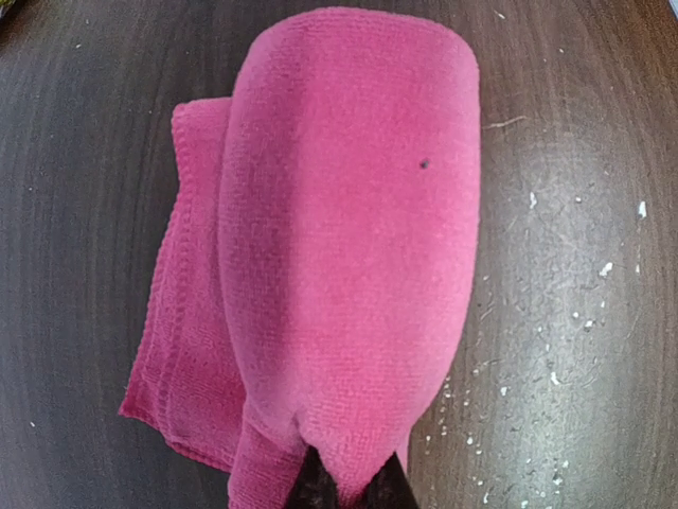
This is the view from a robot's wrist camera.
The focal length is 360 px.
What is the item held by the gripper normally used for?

Wiping and cleaning surfaces

From the camera's point of view, is the spot at pixel [176, 238] more than 0.2 metres away? Answer yes or no.

No.

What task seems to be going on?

The gripper seems to be using a cloth to wipe bits of debris off a table.

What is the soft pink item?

A cloth or small towel

Give the depth of the spot at pixel [99, 197] relative to the camera. Give it in metres. Tell me briefly.

Somewhere near 0.154 metres.

is the spot at pixel [363, 80] closer than 0.05 metres to the camera
Answer yes or no.

No.

If I'm looking through this camera, how far away is the pink towel at [339, 233] in metres? Tell me briefly.

The depth is 0.068 metres.

